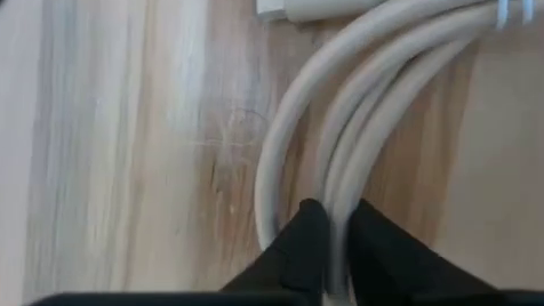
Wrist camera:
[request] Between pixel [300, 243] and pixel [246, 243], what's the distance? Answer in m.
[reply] 0.035
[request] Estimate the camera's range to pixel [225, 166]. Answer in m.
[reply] 0.104
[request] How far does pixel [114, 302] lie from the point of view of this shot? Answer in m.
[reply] 0.036
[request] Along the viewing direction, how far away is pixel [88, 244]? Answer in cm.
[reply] 11.6
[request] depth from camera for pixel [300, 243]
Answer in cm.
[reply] 7.5
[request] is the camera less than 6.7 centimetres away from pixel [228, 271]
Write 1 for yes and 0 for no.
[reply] 0
